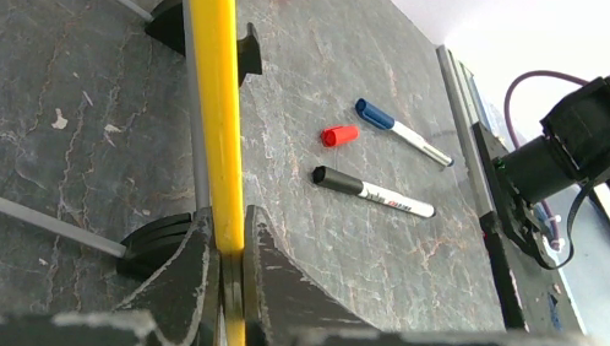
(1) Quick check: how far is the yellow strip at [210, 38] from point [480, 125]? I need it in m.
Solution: Somewhere around 0.648 metres.
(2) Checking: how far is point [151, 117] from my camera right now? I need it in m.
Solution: I'd estimate 0.250 metres.
